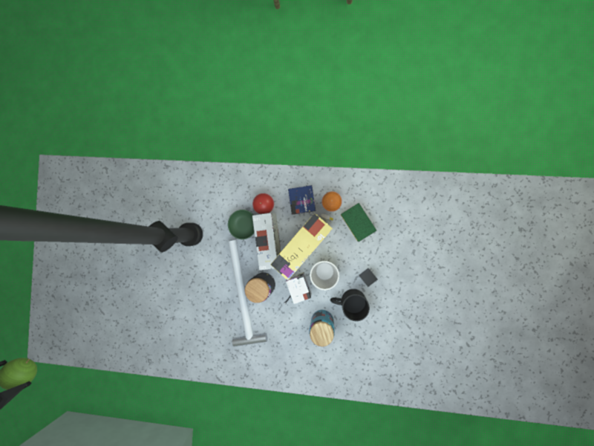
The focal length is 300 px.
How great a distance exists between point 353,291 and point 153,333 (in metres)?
0.68

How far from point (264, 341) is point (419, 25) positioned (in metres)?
1.66

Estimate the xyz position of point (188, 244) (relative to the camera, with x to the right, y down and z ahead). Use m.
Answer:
(-0.348, 0.070, 0.956)

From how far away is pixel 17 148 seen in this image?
1748 millimetres

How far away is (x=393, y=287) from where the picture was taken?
924mm

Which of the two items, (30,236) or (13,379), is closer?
(30,236)

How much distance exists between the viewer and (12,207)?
38.7 centimetres

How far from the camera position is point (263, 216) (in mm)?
874

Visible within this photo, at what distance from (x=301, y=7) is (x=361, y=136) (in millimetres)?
764

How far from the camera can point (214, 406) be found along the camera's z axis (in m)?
1.62

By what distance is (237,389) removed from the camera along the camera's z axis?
160.6 centimetres

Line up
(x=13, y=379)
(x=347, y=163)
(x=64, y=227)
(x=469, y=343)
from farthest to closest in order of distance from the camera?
(x=347, y=163), (x=469, y=343), (x=13, y=379), (x=64, y=227)

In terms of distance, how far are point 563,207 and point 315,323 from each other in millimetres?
805

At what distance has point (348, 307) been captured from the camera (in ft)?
3.06

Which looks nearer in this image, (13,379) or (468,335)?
(13,379)

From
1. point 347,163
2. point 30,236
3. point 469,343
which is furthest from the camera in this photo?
point 347,163

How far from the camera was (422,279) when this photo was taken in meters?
0.92

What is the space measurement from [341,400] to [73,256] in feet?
4.57

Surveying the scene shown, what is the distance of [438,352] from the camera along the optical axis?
909 millimetres

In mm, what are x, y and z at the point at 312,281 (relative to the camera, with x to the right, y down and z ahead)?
(47, 171, 872)

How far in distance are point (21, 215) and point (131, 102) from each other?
1.56 meters

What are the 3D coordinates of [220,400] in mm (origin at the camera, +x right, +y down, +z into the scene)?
(-414, 963, 1616)

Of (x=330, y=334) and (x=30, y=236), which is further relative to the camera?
(x=330, y=334)
